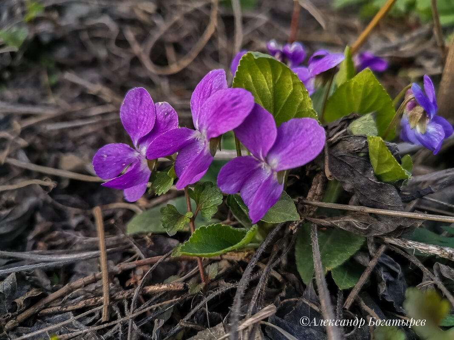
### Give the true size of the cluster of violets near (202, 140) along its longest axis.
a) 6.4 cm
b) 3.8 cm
b

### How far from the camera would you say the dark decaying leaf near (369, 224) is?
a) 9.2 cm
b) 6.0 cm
a

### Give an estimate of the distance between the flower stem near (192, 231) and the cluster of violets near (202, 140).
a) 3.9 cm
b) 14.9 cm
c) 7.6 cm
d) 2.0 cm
d

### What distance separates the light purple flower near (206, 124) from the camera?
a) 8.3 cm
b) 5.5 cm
a

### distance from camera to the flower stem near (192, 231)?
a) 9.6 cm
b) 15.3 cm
a

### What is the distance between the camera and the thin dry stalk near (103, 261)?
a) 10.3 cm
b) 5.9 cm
a

